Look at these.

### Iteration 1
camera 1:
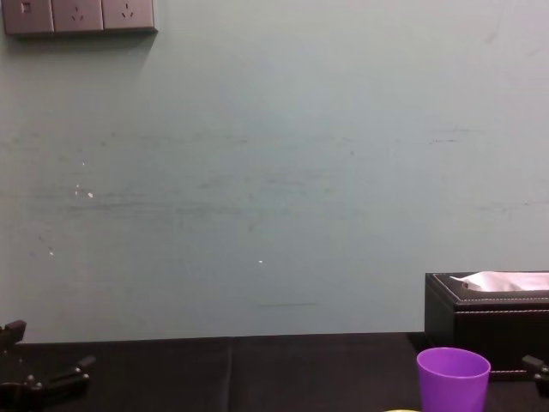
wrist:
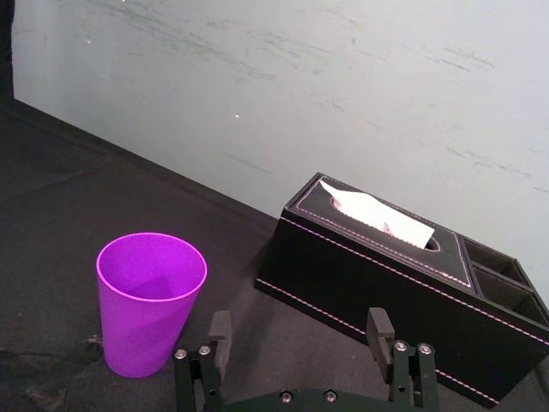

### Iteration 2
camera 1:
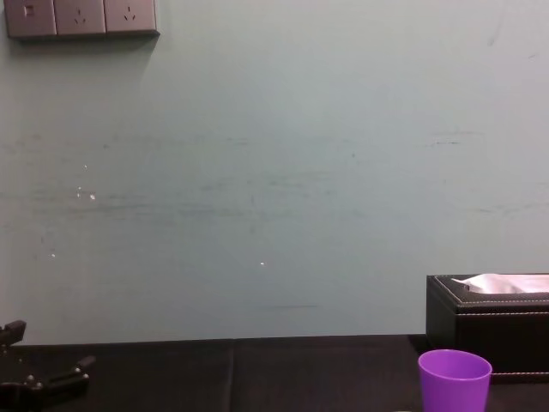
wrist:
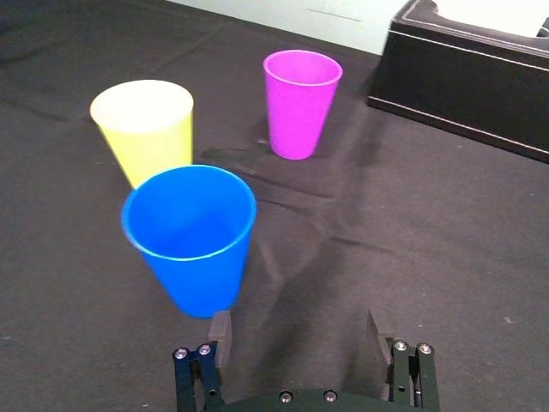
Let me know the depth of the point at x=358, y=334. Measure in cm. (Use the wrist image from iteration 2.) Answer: 21.3
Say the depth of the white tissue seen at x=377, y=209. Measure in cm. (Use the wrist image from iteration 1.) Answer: 33.0
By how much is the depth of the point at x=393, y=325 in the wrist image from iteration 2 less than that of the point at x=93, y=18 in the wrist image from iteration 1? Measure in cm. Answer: 52.7
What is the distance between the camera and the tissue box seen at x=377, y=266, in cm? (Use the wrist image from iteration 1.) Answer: 28.2
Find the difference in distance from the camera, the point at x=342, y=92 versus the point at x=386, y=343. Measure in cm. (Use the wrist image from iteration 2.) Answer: 26.1
